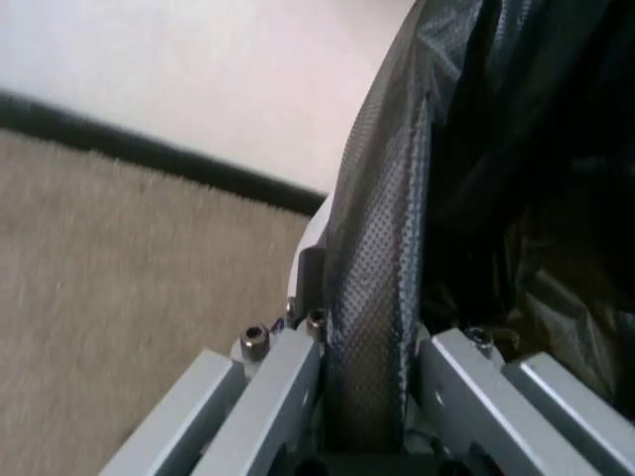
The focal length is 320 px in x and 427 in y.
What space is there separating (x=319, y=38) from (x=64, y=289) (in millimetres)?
408

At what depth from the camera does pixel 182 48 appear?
412 millimetres

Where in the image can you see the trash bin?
(310,241)

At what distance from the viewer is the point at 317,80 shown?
46.4cm

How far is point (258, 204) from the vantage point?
60.7 cm

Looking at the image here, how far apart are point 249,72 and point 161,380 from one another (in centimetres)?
32.9

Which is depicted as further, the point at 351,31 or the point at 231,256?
the point at 231,256

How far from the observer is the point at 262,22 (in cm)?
40.2

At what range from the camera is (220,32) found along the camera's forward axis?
15.92 inches

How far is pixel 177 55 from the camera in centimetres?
41.8

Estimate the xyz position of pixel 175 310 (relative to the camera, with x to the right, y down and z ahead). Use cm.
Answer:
(-19.9, 7.6, 45.6)

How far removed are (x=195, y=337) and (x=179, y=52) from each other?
29.0 centimetres

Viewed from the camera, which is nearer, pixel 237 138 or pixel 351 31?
pixel 351 31

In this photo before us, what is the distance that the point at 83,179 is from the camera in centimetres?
47.2

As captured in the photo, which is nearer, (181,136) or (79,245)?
(79,245)

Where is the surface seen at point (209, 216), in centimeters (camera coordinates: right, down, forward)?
(-18.0, -3.0, 54.8)

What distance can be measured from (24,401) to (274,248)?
36.0 cm

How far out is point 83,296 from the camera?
0.41 meters
